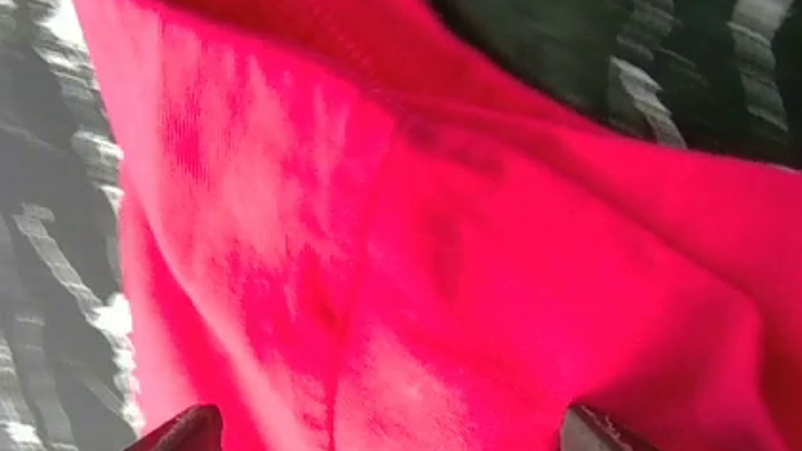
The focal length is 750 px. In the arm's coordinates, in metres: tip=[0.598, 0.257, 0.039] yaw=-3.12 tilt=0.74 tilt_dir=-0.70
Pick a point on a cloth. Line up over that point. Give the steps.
Cloth: pixel (393, 257)
Spot straight below the gripper: (395, 414)
Offset right in the image ~ 0.000 m
Offset up in the image ~ 0.033 m
Image right, in the arm's axes = (cos(yaw), sin(yaw)) = (cos(-3.12), sin(-3.12)) = (-1.000, -0.022)
Image up, in the arm's axes = (-sin(yaw), cos(yaw)) = (0.022, -1.000)
Move = offset right * image right + offset up * image up = 0.000 * (-1.000, -0.022) + 0.033 * (0.022, -1.000) = (0.001, -0.033) m
Target = tip + move = (0.598, 0.257) + (0.001, -0.033) = (0.599, 0.224) m
Length of the move = sqrt(0.001**2 + (-0.033)**2) = 0.033 m
Lined up before moving (within 0.02 m)? 0.033 >= 0.02, so no
